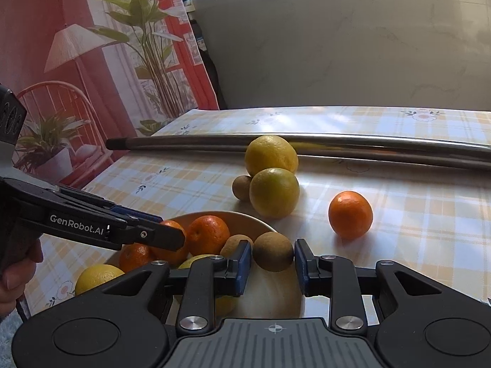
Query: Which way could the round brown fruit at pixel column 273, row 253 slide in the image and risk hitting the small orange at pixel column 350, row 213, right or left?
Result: right
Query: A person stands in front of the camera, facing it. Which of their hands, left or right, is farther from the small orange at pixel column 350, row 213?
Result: right
